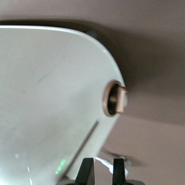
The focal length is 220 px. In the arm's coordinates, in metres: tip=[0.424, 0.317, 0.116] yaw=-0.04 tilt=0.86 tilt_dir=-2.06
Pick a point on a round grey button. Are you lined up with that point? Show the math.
Round grey button: at (116, 100)
Spot straight below the gripper: (161, 59)
Error right in the image ≈ -0.031 m
Error up in the image ≈ -0.032 m
Image right, in the arm's axes = (cos(yaw), sin(yaw)) = (cos(-0.04), sin(-0.04)) = (0.999, -0.040)
Image up, in the arm's axes = (-sin(yaw), cos(yaw)) = (0.040, 0.999)
Move = error right · image right + error up · image up = -0.031 · (0.999, -0.040) + (-0.032) · (0.040, 0.999) = (-0.032, -0.031) m
Target = tip + move = (0.424, 0.317) + (-0.032, -0.031) = (0.392, 0.286) m
Length of the move = √((-0.032)² + (-0.031)²) = 0.045 m
Lined up (within 0.02 m)? 0.045 ≥ 0.02, so no
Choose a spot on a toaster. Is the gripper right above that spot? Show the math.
Toaster: at (24, 106)
Spot straight below the gripper: (161, 59)
Error right in the image ≈ -0.076 m
Error up in the image ≈ 0.015 m, after correcting for the viewing angle (in raw pixels, the point is below the landing spot)
Image right, in the arm's axes = (cos(yaw), sin(yaw)) = (cos(-0.04), sin(-0.04)) = (0.999, -0.040)
Image up, in the arm's axes = (-sin(yaw), cos(yaw)) = (0.040, 0.999)
Move = error right · image right + error up · image up = -0.076 · (0.999, -0.040) + 0.015 · (0.040, 0.999) = (-0.075, 0.018) m
Target = tip + move = (0.424, 0.317) + (-0.075, 0.018) = (0.349, 0.335) m
Length of the move = √((-0.075)² + 0.018²) = 0.077 m
Lined up (within 0.02 m)? 0.077 ≥ 0.02, so no
